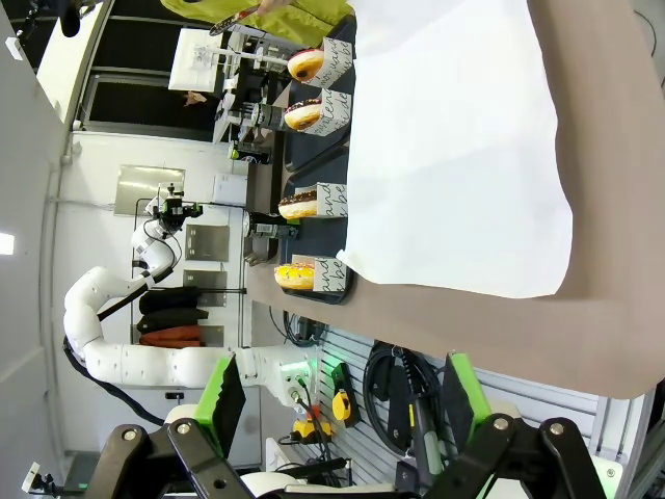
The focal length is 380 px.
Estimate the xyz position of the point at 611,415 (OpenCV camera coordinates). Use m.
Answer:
(0.315, 0.179, 0.316)

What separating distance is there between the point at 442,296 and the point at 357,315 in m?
0.184

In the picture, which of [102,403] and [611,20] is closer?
[611,20]

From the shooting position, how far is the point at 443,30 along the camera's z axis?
37.0cm

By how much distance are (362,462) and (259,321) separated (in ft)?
11.899

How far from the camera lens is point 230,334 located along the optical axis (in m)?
4.400

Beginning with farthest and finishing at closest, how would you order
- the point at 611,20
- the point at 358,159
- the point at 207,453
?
1. the point at 358,159
2. the point at 611,20
3. the point at 207,453

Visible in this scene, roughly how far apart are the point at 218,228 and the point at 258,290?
11.492 feet

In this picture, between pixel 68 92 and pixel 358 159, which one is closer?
pixel 358 159

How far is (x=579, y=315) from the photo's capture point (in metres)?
0.250

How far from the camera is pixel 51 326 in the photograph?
3423 mm

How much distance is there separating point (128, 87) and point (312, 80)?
14.723 feet

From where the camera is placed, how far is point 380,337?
49.9 cm

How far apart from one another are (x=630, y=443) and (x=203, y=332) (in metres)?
4.468

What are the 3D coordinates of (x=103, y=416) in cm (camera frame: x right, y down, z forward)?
(-270.6, 187.4, 358.0)

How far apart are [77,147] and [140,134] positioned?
81.3 cm

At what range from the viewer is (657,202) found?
191 millimetres

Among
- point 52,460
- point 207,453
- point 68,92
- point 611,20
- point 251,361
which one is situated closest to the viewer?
point 207,453

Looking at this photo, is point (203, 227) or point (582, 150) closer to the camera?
point (582, 150)

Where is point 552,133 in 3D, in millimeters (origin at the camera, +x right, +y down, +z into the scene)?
(165, -93, 241)

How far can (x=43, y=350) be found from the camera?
10.170 ft

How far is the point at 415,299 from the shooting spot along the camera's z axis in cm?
43.9

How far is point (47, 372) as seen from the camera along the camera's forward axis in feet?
10.323
